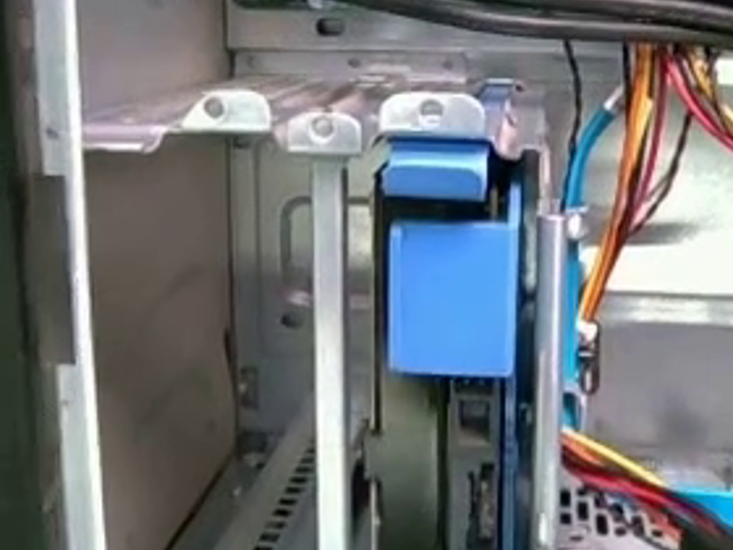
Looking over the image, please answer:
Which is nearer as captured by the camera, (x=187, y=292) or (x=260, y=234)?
(x=187, y=292)

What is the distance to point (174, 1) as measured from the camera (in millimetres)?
276

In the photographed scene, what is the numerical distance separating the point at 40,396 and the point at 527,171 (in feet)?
0.294

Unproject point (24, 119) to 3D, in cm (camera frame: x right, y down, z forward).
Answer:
(-5.3, -2.5, 16.5)

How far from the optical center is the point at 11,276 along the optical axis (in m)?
0.168

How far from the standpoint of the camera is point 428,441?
18.6 cm

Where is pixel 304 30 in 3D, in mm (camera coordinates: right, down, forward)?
(-19, -76, 317)

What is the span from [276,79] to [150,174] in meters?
0.069

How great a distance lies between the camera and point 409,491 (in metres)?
0.189

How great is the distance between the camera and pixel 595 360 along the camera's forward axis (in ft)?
0.975

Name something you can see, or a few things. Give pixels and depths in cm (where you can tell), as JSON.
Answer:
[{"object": "cables", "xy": [640, 113]}, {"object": "disk", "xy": [446, 299], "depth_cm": 17.4}]

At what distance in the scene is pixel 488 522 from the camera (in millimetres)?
189

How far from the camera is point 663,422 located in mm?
338

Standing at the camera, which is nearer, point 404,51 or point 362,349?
point 362,349

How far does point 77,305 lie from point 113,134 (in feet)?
0.097

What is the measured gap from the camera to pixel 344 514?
192 mm

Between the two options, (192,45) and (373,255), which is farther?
(192,45)

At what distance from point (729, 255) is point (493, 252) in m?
0.176
